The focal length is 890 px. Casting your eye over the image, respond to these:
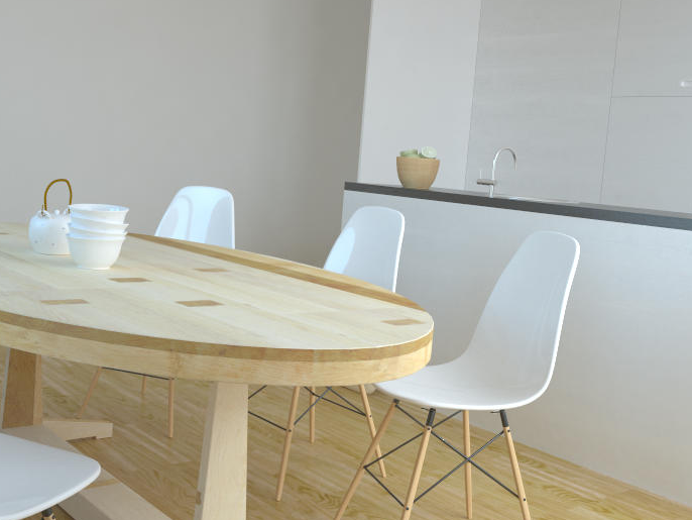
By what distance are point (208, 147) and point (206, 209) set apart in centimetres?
280

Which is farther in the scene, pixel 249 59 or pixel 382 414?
pixel 249 59

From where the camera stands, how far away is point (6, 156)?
5.50 metres

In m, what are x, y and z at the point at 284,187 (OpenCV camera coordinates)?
(-0.47, -0.56, 6.88)

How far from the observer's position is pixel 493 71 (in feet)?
19.6

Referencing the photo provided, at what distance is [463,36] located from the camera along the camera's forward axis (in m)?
5.98

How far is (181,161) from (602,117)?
286 centimetres

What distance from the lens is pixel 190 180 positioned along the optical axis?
20.8 feet

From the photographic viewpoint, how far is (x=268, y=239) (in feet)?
22.5

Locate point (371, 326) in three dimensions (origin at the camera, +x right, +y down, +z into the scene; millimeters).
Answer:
(51, 133, 1787)

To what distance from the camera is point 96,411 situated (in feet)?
11.5

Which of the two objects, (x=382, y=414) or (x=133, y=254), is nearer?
(x=133, y=254)

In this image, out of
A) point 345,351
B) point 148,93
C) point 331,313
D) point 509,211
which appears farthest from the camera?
point 148,93

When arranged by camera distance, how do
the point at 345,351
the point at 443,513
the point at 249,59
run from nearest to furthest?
1. the point at 345,351
2. the point at 443,513
3. the point at 249,59

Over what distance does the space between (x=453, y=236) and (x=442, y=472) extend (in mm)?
1082

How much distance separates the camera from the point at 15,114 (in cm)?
550

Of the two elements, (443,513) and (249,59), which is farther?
(249,59)

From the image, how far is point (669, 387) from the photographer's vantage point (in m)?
3.05

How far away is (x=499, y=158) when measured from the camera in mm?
5933

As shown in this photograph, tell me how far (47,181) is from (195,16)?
1.55 metres

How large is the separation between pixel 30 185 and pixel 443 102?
272 cm

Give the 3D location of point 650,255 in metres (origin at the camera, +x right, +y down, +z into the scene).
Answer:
(1.05, -0.01, 3.09)

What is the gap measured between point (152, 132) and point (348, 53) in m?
1.84
